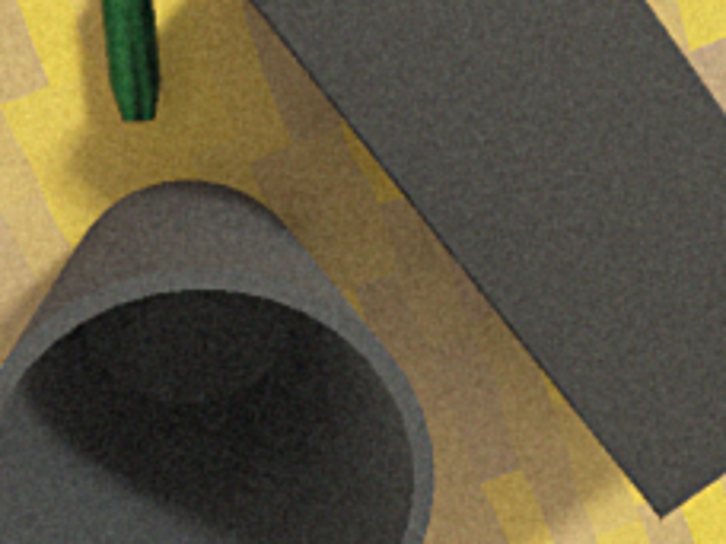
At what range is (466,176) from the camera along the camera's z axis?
9.56 inches

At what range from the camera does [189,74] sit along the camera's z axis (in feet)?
0.90

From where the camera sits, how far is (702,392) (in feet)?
0.86

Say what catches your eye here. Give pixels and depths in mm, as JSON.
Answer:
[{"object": "box", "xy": [555, 138], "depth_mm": 243}, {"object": "plug", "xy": [128, 30], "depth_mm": 262}]

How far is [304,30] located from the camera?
232 mm

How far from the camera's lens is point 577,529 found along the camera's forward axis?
317 millimetres
